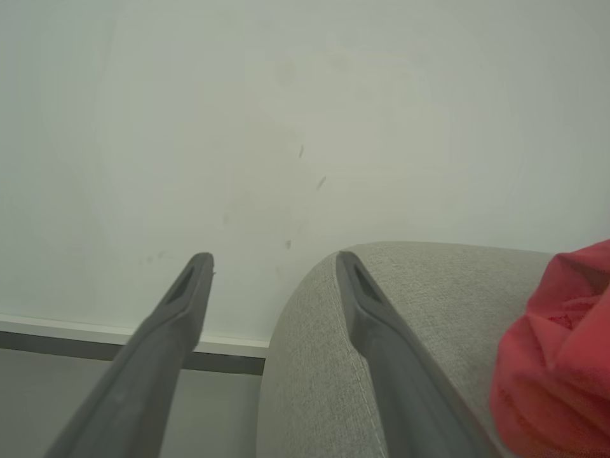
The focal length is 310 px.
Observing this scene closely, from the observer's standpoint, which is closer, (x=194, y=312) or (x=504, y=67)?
(x=194, y=312)

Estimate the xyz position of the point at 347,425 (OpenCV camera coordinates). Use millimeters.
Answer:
(19, 88, 134)

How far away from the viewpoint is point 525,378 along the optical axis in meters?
0.099

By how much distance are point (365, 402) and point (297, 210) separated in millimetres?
294

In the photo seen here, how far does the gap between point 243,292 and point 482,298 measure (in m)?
0.329

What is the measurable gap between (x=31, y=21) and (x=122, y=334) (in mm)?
405

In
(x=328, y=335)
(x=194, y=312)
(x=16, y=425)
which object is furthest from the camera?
(x=16, y=425)

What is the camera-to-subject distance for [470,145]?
398mm

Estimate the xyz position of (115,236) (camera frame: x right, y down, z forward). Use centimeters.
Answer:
(-25.4, 1.0, 40.3)

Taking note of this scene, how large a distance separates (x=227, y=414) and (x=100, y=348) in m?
0.230

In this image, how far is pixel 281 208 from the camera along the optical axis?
0.408 meters

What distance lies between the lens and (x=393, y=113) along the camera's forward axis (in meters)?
0.379

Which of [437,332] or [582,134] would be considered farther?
[582,134]

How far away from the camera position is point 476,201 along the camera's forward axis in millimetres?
425

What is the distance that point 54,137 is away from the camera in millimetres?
356

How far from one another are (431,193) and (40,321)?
59.7 cm

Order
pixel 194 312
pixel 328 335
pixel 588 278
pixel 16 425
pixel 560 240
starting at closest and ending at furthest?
pixel 194 312
pixel 588 278
pixel 328 335
pixel 16 425
pixel 560 240

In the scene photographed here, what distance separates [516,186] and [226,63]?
39.0 centimetres

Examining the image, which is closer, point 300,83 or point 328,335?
point 328,335

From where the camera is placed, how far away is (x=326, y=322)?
0.198 meters

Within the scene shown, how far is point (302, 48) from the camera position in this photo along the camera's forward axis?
349 mm

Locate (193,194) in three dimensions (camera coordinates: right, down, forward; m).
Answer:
(-0.141, -0.044, 0.392)

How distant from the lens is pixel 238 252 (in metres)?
0.424
